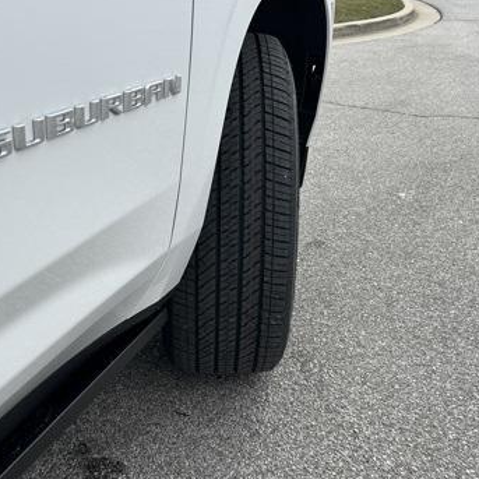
Between the black tire and the chrome suburban badge, which is further from where the shot was taken? The black tire is farther.
